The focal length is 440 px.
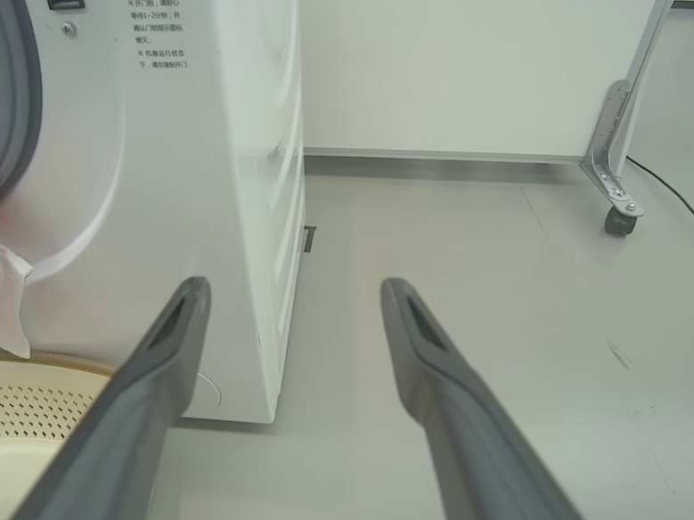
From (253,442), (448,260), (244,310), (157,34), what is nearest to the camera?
(157,34)

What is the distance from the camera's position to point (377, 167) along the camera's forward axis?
1.054m

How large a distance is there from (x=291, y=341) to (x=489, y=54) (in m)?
0.598

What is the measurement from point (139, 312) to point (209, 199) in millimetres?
145

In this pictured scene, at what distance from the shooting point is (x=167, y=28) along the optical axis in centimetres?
23.4

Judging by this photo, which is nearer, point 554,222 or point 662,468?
point 662,468

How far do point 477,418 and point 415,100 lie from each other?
33.72 inches

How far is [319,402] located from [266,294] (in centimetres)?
20.5

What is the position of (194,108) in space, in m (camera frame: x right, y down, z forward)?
(-0.093, -0.093, 0.260)

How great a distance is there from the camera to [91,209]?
0.317 metres

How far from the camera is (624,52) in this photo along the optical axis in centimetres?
81.3

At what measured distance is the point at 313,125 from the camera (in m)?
0.895

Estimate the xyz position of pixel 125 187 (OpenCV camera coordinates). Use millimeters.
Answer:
(-156, -52, 291)

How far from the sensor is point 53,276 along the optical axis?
339 mm

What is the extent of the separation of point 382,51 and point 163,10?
2.106 ft

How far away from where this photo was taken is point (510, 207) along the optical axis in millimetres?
944

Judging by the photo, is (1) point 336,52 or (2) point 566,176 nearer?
(1) point 336,52

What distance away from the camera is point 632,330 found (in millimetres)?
690

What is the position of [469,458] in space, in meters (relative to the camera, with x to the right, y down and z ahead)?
(0.020, 0.032, 0.073)

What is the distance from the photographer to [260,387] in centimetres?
44.5

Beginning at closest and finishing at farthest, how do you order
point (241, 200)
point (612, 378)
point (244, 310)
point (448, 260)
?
point (241, 200) → point (244, 310) → point (612, 378) → point (448, 260)

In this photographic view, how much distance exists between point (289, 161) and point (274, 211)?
126mm

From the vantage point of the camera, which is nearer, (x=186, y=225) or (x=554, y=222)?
(x=186, y=225)
